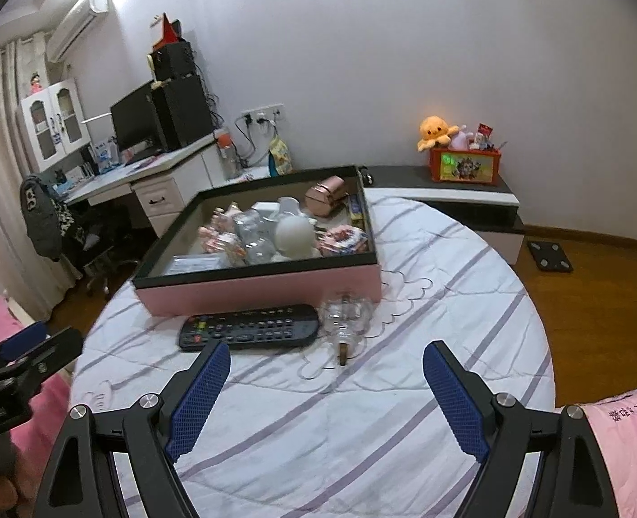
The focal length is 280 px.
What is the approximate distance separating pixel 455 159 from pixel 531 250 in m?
0.716

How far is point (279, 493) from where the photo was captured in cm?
13.7

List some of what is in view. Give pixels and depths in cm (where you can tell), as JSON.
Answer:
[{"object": "clear glass bottle", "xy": [346, 319]}, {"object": "rose-gold case", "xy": [325, 190], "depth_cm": 38.5}, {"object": "red toy box", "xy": [465, 164], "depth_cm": 105.2}, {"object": "black remote control", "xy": [249, 327], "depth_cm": 25.2}]

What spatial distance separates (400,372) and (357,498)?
104mm

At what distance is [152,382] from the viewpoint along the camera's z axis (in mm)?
222

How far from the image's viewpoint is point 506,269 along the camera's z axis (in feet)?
0.864

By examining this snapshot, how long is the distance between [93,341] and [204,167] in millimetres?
1200

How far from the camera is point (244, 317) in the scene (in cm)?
26.4

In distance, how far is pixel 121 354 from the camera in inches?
9.97

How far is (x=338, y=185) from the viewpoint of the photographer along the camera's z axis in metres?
0.402

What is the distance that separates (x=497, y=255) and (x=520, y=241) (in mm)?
996

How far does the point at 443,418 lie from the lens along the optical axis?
160mm

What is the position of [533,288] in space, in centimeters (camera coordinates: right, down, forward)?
(102.0, 12.8, 102.8)

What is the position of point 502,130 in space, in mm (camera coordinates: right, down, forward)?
(917, -655, 1060)

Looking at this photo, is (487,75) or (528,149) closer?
(487,75)

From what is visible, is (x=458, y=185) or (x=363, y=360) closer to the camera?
(x=363, y=360)

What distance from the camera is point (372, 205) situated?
41.5 cm

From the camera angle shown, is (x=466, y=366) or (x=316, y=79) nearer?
(x=466, y=366)
